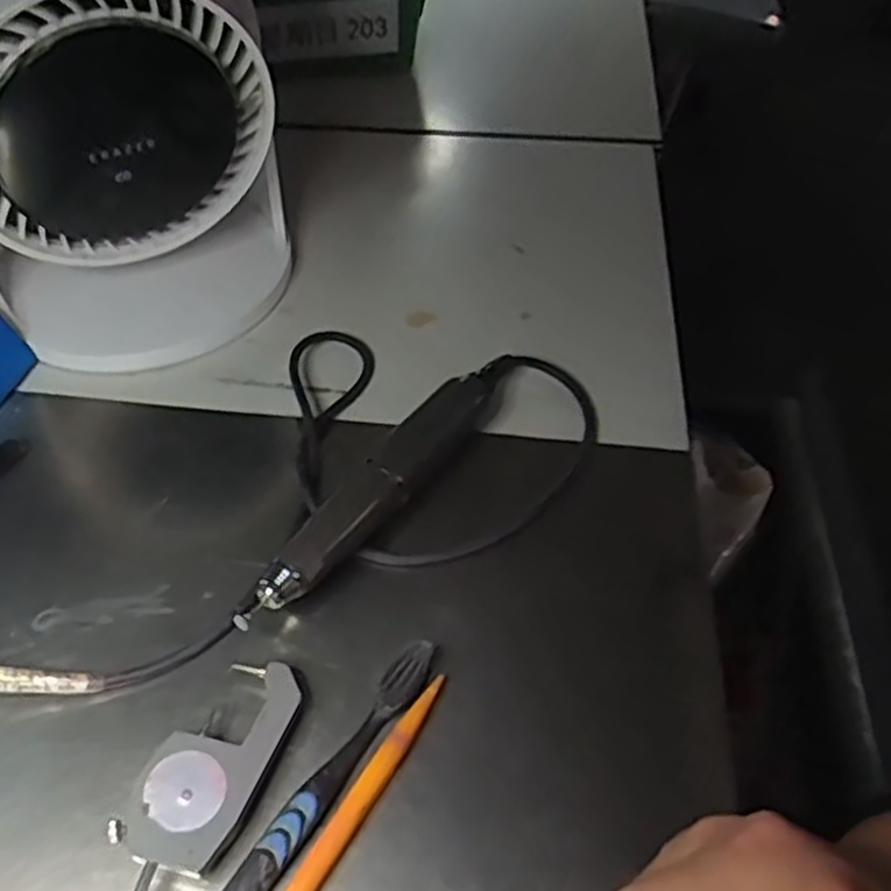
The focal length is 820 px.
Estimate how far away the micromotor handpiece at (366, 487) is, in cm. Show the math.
Opposite edges: (495, 364), (244, 622)
Real size ≈ 15.7 cm
Apparent size = √((495 − 244)² + (622 − 364)²) = 360 px
Depth = focal length × real size ÷ apparent size = 820 × 15.7 ÷ 360 = 35.8 cm
